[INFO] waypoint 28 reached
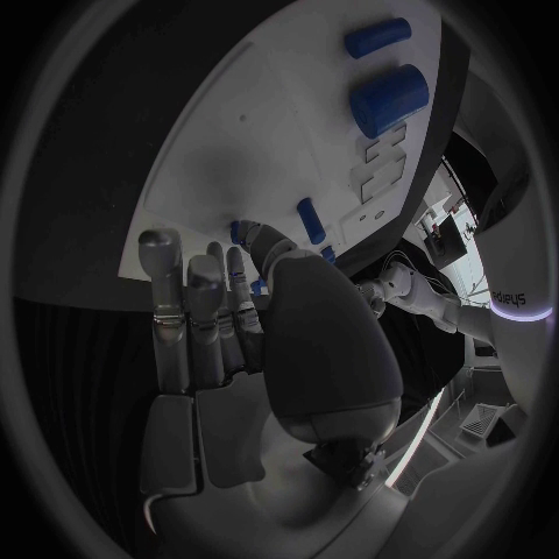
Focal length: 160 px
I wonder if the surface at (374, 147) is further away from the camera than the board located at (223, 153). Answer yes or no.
Yes
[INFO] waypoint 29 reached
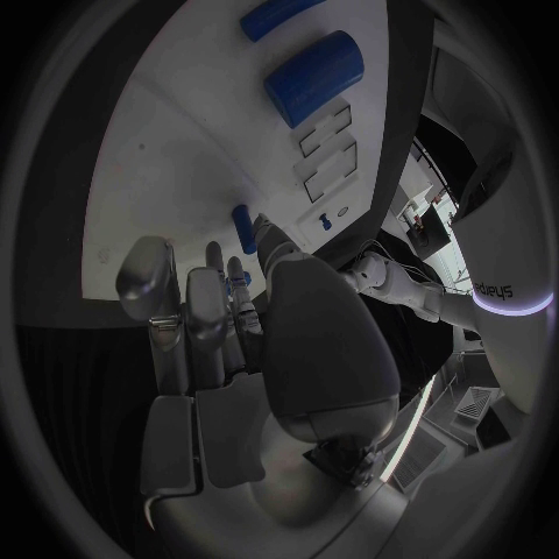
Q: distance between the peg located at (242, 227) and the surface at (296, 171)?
~7.5 centimeters
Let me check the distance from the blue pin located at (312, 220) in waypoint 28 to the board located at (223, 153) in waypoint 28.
~9.1 centimeters
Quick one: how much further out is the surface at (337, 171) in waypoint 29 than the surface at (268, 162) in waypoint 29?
~2.1 centimeters
